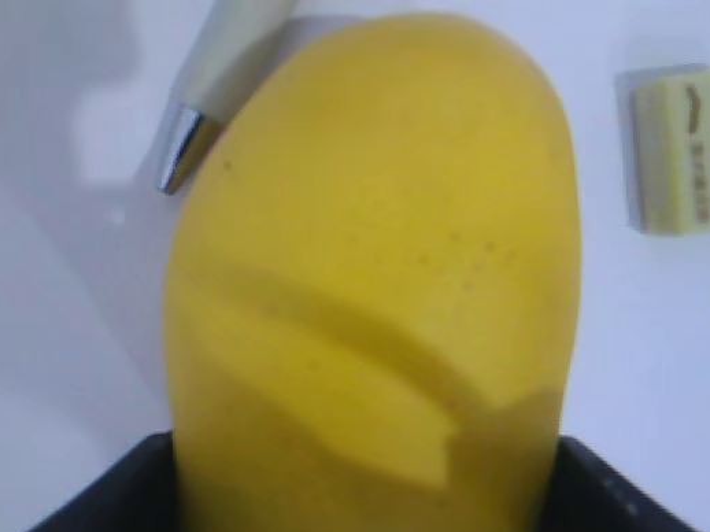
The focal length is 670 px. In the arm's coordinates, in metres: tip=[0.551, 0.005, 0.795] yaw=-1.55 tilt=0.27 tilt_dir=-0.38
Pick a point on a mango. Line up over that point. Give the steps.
Mango: pixel (370, 316)
Spot straight below the gripper: (357, 482)
Error right in the image ≈ -0.003 m
Error up in the image ≈ 0.035 m
Image right, in the arm's axes = (cos(yaw), sin(yaw)) = (cos(-1.55), sin(-1.55)) = (0.021, -1.000)
Image up, in the arm's axes = (-sin(yaw), cos(yaw)) = (1.000, 0.021)
Move = error right × image right + error up × image up = -0.003 × (0.021, -1.000) + 0.035 × (1.000, 0.021) = (0.035, 0.004) m
Goal = tip + move = (0.551, 0.005) + (0.035, 0.004) = (0.586, 0.009) m
Distance to move = √(0.035² + 0.004²) = 0.035 m
Lined up before the move (within 0.02 m)? 0.035 ≥ 0.02, so no
